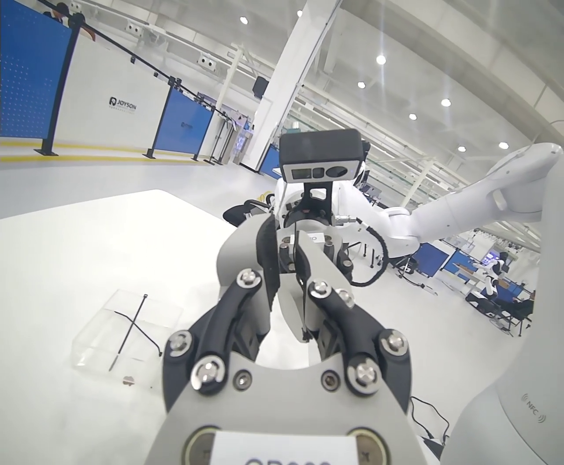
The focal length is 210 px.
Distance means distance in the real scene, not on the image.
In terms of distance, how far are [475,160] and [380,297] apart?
519.4cm

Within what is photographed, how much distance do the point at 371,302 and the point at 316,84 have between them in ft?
18.442

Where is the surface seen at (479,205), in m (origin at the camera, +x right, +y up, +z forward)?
(0.344, 0.048, 0.361)

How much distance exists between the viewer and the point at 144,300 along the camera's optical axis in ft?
1.078

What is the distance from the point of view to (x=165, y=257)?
443 mm

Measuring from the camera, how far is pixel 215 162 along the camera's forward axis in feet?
16.191

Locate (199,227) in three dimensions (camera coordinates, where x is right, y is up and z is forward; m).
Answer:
(-0.267, 0.015, 0.635)

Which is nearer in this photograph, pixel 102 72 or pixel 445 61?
pixel 102 72

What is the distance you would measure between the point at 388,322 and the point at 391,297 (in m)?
0.717

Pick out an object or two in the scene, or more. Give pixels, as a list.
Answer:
- shallow clear tray (101, 348)

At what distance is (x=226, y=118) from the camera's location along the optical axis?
4.545 metres

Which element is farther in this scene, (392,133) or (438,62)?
(392,133)

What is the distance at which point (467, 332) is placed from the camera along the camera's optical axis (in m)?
2.691

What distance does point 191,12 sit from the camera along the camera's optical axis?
4.510 m

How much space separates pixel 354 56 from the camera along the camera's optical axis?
4473mm

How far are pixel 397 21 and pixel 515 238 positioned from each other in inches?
201.64

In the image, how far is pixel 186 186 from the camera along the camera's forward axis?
104.44 inches

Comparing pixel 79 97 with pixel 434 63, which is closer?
pixel 79 97
